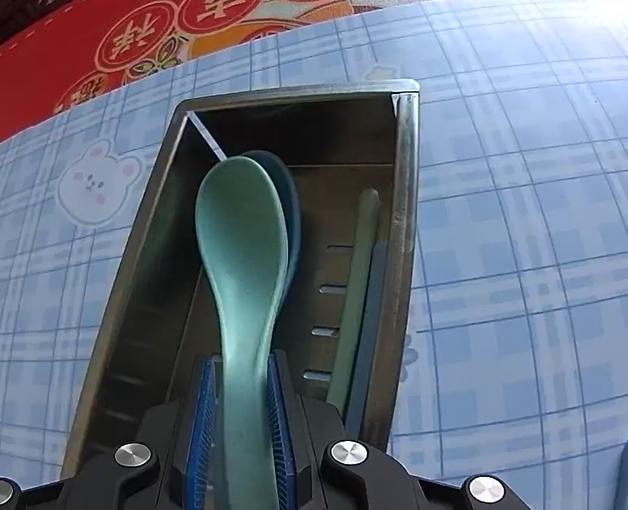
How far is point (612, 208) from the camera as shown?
147 millimetres

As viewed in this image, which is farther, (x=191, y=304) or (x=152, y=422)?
(x=191, y=304)

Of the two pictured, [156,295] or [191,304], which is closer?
[156,295]

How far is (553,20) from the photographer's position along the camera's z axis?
7.59 inches

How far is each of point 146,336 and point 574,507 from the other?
0.528 ft

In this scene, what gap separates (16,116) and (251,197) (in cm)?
27.9

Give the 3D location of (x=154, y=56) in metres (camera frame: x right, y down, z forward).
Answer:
(-0.103, -0.136, 0.266)

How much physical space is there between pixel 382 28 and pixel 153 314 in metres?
0.187

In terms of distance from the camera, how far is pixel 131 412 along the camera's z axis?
5.48 inches

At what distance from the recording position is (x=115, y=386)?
0.432 ft

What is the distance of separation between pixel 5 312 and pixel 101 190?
0.090m

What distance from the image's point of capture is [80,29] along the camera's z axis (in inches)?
12.97

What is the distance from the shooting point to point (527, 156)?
0.166m

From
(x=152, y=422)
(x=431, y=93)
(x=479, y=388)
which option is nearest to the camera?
(x=152, y=422)

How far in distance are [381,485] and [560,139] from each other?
160mm

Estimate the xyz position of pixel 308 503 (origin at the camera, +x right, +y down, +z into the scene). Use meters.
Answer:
(0.001, 0.044, 0.070)

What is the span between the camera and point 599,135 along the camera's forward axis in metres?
0.161

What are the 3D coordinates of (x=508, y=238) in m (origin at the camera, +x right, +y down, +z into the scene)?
(0.073, -0.006, 0.154)

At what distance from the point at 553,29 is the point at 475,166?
108 mm

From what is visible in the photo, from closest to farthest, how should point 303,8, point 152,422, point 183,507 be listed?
point 183,507, point 152,422, point 303,8

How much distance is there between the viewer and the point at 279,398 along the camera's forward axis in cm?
10.0

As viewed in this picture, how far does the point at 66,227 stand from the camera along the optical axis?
0.217 metres

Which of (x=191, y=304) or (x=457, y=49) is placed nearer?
(x=191, y=304)
